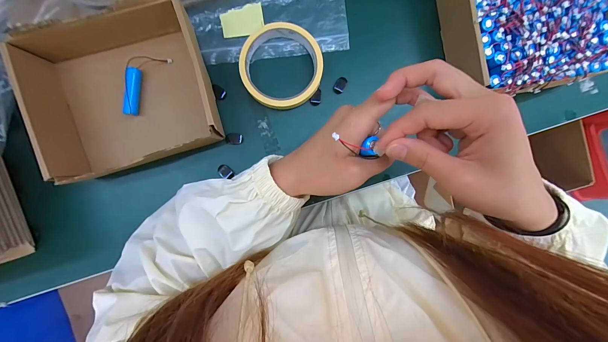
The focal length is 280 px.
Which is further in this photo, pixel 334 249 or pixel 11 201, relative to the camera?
pixel 11 201

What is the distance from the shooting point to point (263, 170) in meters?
0.24

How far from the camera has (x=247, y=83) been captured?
12.24 inches

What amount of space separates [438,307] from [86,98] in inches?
15.54

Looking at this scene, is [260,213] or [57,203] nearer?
[260,213]

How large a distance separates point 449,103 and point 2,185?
1.399 feet

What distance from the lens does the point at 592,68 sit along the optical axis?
0.996 ft

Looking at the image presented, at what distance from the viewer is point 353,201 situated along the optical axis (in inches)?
17.42

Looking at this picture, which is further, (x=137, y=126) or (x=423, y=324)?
(x=137, y=126)

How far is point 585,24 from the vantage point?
29.8 cm

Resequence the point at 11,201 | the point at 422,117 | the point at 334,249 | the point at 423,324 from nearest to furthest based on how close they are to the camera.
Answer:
the point at 423,324 < the point at 422,117 < the point at 334,249 < the point at 11,201

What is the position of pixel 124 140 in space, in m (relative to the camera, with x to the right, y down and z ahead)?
(-0.204, -0.034, 0.314)

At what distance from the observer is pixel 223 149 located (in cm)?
32.3

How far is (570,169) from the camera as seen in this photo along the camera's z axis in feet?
2.40

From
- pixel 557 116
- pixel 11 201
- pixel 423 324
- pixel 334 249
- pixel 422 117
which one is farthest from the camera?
pixel 557 116

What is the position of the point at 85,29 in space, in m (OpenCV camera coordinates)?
(-0.214, -0.138, 0.271)

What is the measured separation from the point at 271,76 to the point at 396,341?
0.29 meters

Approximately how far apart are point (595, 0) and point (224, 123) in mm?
432

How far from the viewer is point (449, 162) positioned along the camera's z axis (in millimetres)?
181

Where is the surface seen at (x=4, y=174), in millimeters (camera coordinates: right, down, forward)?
(-320, 4, 295)

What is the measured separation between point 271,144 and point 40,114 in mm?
227

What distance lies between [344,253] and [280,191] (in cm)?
7.3

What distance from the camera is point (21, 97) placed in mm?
254
